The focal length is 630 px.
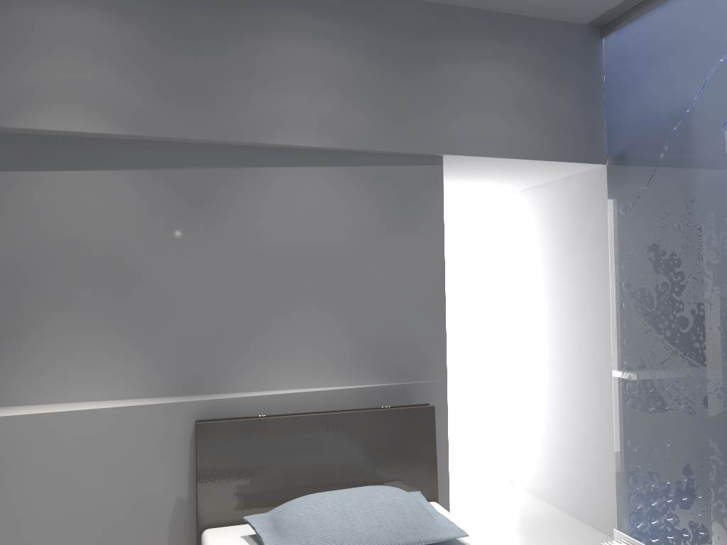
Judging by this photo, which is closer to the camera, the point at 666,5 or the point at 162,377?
the point at 162,377

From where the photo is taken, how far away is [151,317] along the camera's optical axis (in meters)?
2.68

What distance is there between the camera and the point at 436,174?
309 cm

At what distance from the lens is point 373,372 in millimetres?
2958

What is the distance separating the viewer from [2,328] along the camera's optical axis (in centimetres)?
251

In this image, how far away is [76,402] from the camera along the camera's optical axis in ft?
8.46

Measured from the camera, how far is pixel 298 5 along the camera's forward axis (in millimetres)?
2858

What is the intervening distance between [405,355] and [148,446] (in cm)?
120

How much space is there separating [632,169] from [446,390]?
1.45 meters

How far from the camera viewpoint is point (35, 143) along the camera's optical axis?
8.43 feet

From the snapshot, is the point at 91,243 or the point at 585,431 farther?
the point at 585,431

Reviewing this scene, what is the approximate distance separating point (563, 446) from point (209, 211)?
98.5 inches

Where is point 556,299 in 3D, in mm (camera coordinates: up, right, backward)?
(-162, 1175, -3837)

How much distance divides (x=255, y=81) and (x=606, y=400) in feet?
8.00

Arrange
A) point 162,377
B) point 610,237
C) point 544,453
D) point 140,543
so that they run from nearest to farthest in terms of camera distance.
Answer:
point 140,543
point 162,377
point 610,237
point 544,453

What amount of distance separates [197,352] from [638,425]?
7.12 ft

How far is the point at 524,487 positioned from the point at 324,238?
2401 millimetres

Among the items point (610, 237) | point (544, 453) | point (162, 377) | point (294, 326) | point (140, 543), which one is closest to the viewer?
point (140, 543)

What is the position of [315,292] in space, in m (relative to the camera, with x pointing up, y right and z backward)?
(-0.09, -0.22, -2.89)

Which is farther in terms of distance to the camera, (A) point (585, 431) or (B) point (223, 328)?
(A) point (585, 431)

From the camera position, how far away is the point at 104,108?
257 centimetres

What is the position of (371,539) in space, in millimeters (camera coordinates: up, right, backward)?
(-904, 28, -2130)

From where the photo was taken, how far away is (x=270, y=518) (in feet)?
7.49
